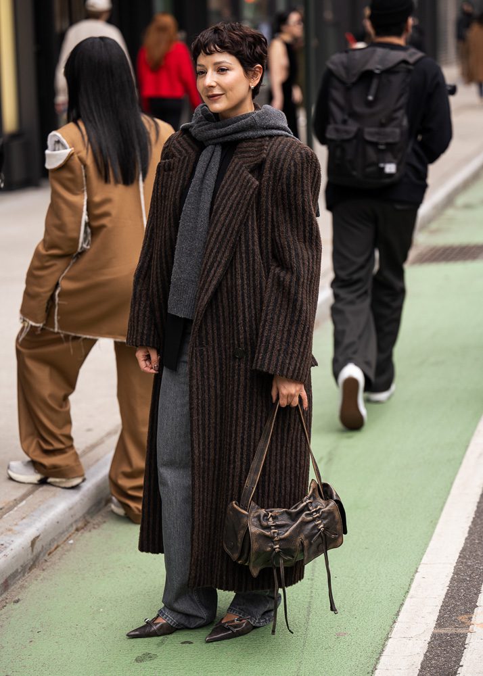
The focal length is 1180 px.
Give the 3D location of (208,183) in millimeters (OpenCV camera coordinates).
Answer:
(-103, -474, 3623)

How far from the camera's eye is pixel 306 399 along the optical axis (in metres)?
3.75

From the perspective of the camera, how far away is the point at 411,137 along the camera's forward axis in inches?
243

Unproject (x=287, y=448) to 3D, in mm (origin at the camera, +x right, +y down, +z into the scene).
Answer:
(143, 346, 3693)

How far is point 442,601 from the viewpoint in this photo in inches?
165

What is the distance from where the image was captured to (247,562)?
3.57 metres

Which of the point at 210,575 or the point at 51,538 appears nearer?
the point at 210,575

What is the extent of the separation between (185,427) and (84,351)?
1406mm

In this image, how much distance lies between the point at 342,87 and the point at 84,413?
2.20 metres

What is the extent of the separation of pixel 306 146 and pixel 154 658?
1.72 m

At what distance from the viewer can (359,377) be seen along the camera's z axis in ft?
20.2

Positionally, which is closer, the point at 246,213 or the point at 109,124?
the point at 246,213

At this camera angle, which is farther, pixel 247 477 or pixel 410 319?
pixel 410 319

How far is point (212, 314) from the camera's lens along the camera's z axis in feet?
12.0

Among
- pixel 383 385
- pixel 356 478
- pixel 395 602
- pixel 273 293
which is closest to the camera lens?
pixel 273 293

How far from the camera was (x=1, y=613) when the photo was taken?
427cm

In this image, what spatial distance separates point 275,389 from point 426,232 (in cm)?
906

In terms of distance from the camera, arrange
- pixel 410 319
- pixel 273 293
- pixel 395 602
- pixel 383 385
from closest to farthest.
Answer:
pixel 273 293 < pixel 395 602 < pixel 383 385 < pixel 410 319

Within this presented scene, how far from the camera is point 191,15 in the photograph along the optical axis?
20094mm

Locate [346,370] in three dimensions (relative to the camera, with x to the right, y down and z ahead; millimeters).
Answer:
(546, 171, 6172)

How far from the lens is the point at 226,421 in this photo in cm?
369

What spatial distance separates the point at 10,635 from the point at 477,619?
1.60 meters

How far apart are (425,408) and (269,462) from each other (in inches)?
120
